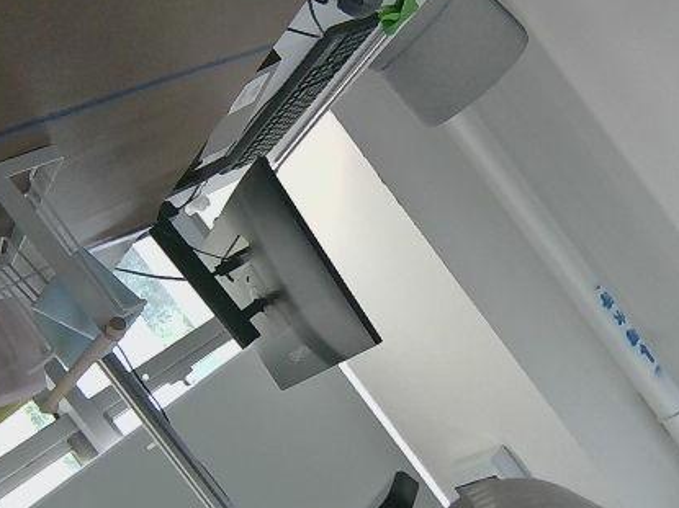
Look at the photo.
(1) Estimate the distance from the camera to the surface at column 498, row 36. I need it in metres.
Solution: Approximately 2.08 metres.
(2) Range to the surface at column 293, row 13? I need it in metres.
Solution: Approximately 0.80 metres.
(3) Compute the norm of the vector from the surface at column 311, row 108 to the surface at column 293, row 13. I need it in metres.
Solution: Approximately 0.82 metres.
(4) How far are the surface at column 498, row 36 and the surface at column 48, row 157 from each other? I need it in metres.
Solution: Approximately 1.63 metres.
(5) Say how far the surface at column 457, row 273 is from the surface at column 475, row 366. I need it in metres.
Solution: Approximately 0.36 metres.
